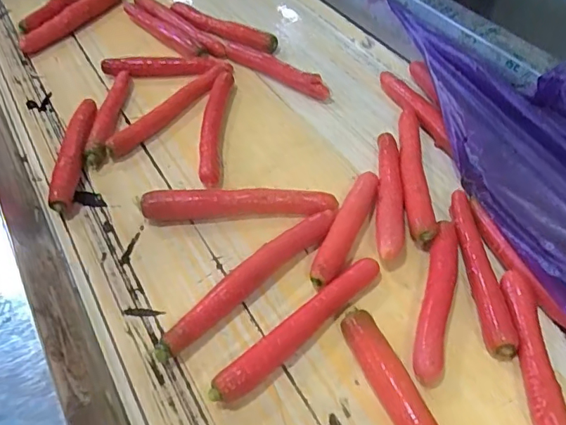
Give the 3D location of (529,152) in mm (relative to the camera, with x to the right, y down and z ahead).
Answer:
(329, -80, 636)

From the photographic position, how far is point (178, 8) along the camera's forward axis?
106.4 centimetres

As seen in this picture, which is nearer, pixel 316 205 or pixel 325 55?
pixel 316 205

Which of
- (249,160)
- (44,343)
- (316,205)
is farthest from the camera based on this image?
(249,160)

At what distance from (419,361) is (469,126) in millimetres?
366

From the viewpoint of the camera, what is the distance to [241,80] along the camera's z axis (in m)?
0.910

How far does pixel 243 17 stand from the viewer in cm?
113.5

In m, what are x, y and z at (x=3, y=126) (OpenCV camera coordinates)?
(-0.446, -0.138, 0.820)

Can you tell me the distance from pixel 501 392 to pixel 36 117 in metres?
0.814

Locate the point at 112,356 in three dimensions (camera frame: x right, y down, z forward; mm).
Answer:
(-188, 159, 557)

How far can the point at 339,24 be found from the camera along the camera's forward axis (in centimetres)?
102.2

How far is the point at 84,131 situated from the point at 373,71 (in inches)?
19.87

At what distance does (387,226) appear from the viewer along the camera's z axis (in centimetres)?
61.3

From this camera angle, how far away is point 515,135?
0.656 m

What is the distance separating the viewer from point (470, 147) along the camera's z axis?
27.08 inches

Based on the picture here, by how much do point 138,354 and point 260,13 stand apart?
32.91 inches

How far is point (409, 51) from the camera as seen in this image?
2.948ft

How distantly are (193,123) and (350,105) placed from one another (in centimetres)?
27.3

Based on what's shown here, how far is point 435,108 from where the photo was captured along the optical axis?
0.798 meters

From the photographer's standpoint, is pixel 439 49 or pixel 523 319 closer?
pixel 523 319

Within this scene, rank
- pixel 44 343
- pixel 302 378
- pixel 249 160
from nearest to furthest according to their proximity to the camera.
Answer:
pixel 44 343
pixel 302 378
pixel 249 160

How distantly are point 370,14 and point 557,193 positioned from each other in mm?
546

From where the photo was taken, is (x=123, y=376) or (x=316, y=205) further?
(x=316, y=205)
